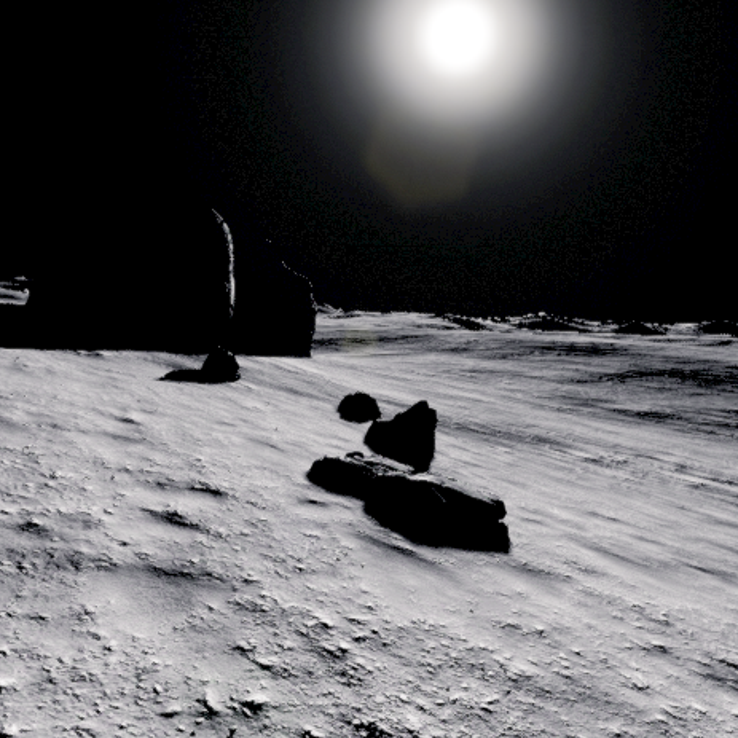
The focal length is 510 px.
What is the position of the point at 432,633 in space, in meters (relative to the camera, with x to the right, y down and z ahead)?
(0.51, 2.16, 3.97)

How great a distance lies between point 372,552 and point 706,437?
28.7m

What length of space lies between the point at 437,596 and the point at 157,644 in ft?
8.65

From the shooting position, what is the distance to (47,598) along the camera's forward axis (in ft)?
10.3

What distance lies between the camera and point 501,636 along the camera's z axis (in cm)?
421

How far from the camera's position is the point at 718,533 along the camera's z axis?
37.8 feet

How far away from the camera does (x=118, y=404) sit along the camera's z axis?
9.41m

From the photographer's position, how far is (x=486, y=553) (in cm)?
630

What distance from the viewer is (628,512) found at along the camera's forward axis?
1145cm

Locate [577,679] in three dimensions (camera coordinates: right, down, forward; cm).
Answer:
(162, 244, 385)

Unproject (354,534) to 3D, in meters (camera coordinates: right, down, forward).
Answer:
(-0.17, 1.94, 5.71)

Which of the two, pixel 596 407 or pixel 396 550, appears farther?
pixel 596 407

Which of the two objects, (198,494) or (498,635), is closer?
(498,635)

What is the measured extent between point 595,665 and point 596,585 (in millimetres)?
2271

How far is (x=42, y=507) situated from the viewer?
14.6ft

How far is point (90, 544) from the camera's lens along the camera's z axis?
399cm

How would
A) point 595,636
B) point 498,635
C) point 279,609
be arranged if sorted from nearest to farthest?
1. point 279,609
2. point 498,635
3. point 595,636

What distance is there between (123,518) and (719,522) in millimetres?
13828

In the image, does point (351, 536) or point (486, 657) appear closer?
point (486, 657)

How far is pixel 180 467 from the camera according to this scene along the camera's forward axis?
21.6 ft

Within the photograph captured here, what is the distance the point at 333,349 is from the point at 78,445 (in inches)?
2798

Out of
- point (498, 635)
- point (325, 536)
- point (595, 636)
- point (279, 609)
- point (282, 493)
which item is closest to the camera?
point (279, 609)

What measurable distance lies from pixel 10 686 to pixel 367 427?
1223cm
